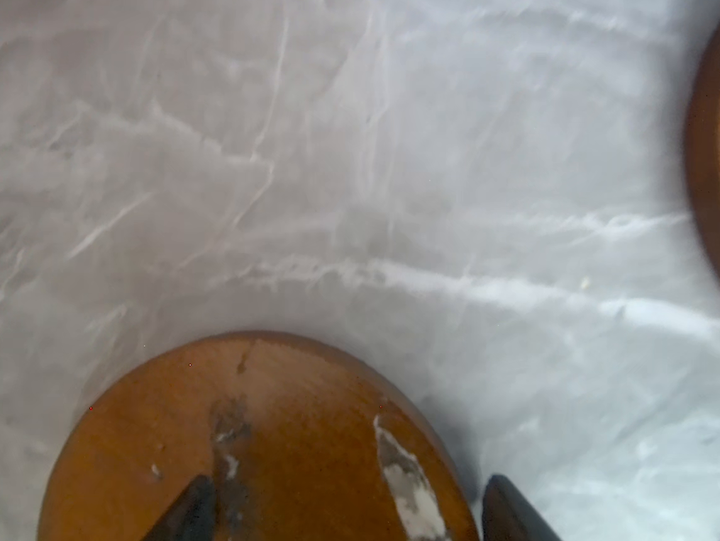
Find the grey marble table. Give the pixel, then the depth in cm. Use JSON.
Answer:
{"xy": [219, 152], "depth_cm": 10.9}

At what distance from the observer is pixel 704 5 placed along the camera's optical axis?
9.5 centimetres

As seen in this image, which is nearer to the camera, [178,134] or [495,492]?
[495,492]

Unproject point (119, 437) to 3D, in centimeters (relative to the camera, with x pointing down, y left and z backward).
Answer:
(3.6, 5.6, -9.8)

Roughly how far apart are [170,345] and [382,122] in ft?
0.253

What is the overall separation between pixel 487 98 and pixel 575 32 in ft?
0.079

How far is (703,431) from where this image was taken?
0.313ft

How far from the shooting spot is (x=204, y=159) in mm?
109

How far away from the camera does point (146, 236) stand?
4.40 inches

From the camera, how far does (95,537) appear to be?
98 mm

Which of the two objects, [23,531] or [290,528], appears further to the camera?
[23,531]

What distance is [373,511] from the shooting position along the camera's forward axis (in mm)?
88

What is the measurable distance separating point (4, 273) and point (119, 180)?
43 mm

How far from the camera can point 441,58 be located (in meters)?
0.102

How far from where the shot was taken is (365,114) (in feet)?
0.342

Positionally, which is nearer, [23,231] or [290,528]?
[290,528]

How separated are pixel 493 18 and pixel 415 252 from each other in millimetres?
55

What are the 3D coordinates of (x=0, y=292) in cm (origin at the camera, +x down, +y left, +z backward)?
(0.6, 10.2, -11.7)

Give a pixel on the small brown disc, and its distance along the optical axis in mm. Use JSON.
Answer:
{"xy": [259, 465], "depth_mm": 92}
